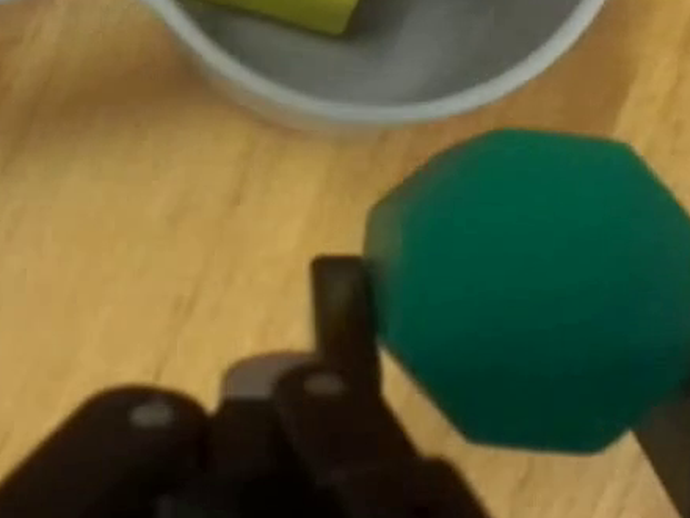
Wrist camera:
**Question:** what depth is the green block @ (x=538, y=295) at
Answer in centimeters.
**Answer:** Somewhere near 14.2 centimeters.

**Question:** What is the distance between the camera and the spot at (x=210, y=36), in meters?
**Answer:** Depth: 0.237 meters.

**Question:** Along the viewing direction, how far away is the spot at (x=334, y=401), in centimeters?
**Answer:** It's roughly 12.3 centimeters from the lens.

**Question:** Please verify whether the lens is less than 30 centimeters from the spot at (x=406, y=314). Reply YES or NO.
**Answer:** YES

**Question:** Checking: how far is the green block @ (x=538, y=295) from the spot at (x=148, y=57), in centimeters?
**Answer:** roughly 12.4 centimeters

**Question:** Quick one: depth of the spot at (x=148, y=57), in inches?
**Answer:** Close to 9.4 inches.

